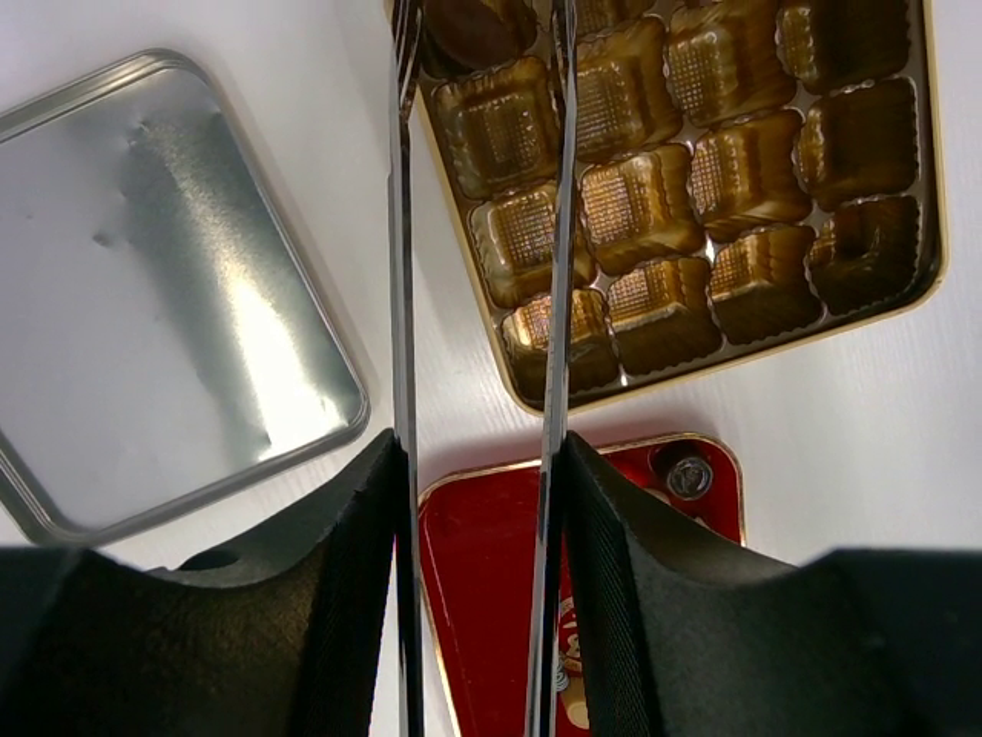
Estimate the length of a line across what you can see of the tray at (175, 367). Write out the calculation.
Actual span ≈ 19.2 cm
Edge pixels: (30, 104), (206, 501)
Span in pixels = √((206 - 30)² + (501 - 104)²) = 434 px
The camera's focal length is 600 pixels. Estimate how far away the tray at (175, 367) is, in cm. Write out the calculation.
Depth = focal length · actual span / span in pixels = 600 · 19.2 / 434 = 26.5 cm
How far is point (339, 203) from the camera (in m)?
0.269
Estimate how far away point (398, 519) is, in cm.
12.2
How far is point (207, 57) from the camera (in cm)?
25.0
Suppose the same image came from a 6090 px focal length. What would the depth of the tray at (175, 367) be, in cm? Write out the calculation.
Depth = focal length · actual span / span in pixels = 6090 · 19.2 / 434 = 269.4 cm
